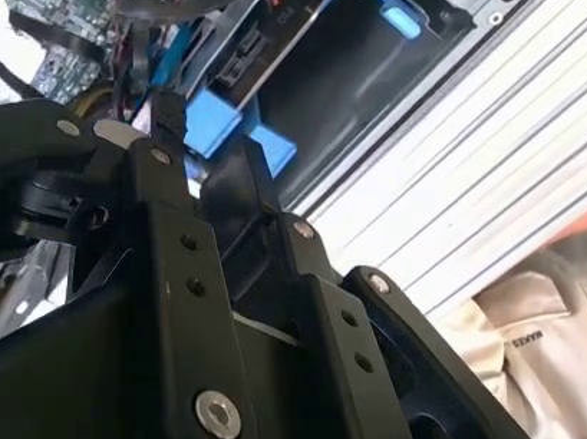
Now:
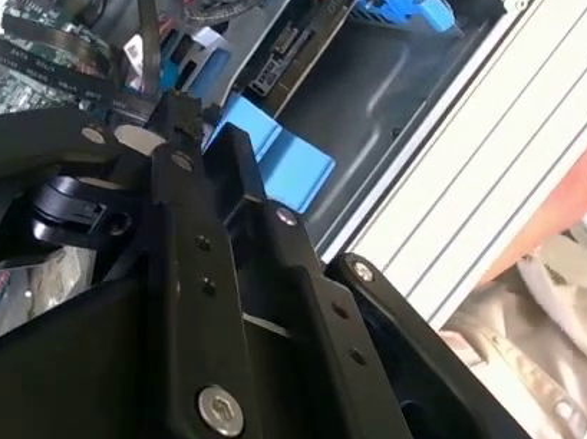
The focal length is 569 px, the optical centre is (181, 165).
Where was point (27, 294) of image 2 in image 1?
hidden
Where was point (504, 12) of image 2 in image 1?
[473, 26]
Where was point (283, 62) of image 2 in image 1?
[246, 59]
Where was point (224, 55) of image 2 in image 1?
[212, 38]
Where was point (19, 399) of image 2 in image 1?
on the gripper
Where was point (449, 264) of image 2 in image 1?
[517, 217]
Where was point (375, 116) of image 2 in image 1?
[358, 102]
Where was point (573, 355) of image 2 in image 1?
out of view
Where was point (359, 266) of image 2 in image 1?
on the gripper
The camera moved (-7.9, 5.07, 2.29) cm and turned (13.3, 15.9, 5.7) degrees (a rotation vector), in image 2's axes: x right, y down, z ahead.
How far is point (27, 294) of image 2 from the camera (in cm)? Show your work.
In image 1: hidden, so can't triangulate
Depth by eye ≈ 28.1 cm
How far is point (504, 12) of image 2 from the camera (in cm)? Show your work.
In image 1: (473, 26)
Lens distortion: small
Without the rotation = (473, 26) rotated by (-13.3, -15.9, -5.7) degrees = (282, 150)
Parallax in x = 282 − 504 = -222 px
Pixels from centre = 282 − 181 = 101 px
Depth = (focal length × move right − pixels from centre × move ahead) ÷ parallax = (569 × (-7.9) − 101 × 2.29) ÷ (-222) = (-4495.1 − 231.29) ÷ (-222) = -4726.39 ÷ (-222) = 21.3 cm
